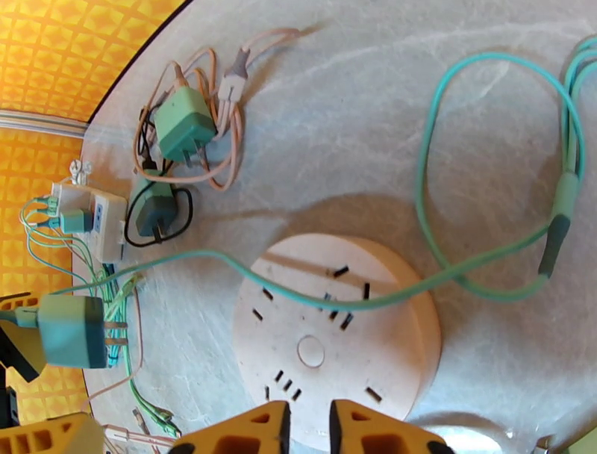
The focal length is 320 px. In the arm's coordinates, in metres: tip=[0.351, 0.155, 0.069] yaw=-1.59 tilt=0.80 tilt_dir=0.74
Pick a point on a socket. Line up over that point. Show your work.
Socket: pixel (307, 357)
Going straight down, the gripper lands at: (359, 374)
Error right in the picture ~ -0.025 m
Error up in the picture ~ 0.004 m
Picture right, in the arm's axes = (cos(yaw), sin(yaw)) = (cos(-1.59), sin(-1.59)) = (-0.019, -1.000)
Picture up, in the arm's axes = (-sin(yaw), cos(yaw)) = (1.000, -0.019)
Move = error right * picture right + error up * picture up = -0.025 * (-0.019, -1.000) + 0.004 * (1.000, -0.019) = (0.004, 0.025) m
New position = tip + move = (0.351, 0.155) + (0.004, 0.025) = (0.355, 0.180) m
Distance to move = sqrt(0.004**2 + 0.025**2) = 0.025 m
Already lined up (within 0.02 m)? 0.025 >= 0.02, so no
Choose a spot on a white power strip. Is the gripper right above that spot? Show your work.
White power strip: pixel (104, 240)
Going straight down, the gripper lands at: (359, 374)
Error right in the picture ~ -0.317 m
Error up in the picture ~ 0.073 m
Picture right, in the arm's axes = (cos(yaw), sin(yaw)) = (cos(-1.59), sin(-1.59)) = (-0.019, -1.000)
Picture up, in the arm's axes = (-sin(yaw), cos(yaw)) = (1.000, -0.019)
Move = error right * picture right + error up * picture up = -0.317 * (-0.019, -1.000) + 0.073 * (1.000, -0.019) = (0.079, 0.316) m
New position = tip + move = (0.351, 0.155) + (0.079, 0.316) = (0.430, 0.471) m
Distance to move = sqrt(0.079**2 + 0.316**2) = 0.326 m
Lined up (within 0.02 m)? 0.326 >= 0.02, so no
